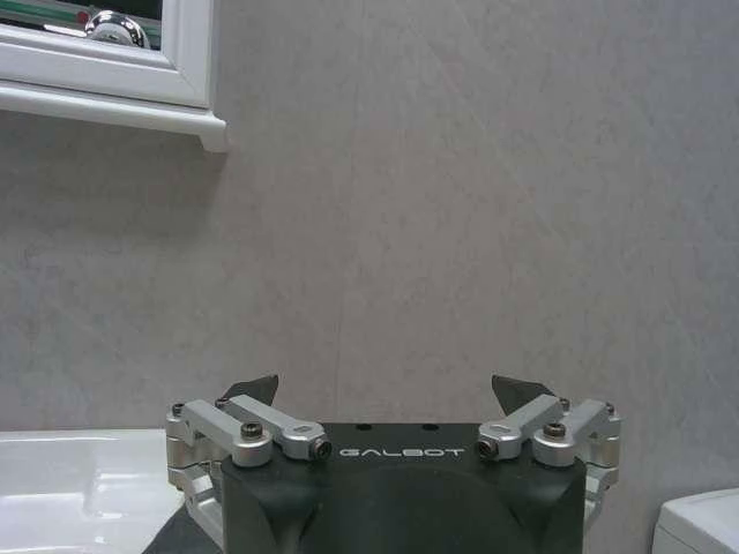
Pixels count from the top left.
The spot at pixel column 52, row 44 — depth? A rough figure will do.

0.40 metres.

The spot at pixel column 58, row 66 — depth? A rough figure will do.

0.40 metres.

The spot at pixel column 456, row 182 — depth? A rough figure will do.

0.62 metres.

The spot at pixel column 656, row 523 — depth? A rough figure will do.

0.81 metres.

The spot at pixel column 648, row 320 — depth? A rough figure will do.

0.75 metres.

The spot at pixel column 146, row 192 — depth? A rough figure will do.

0.53 metres.

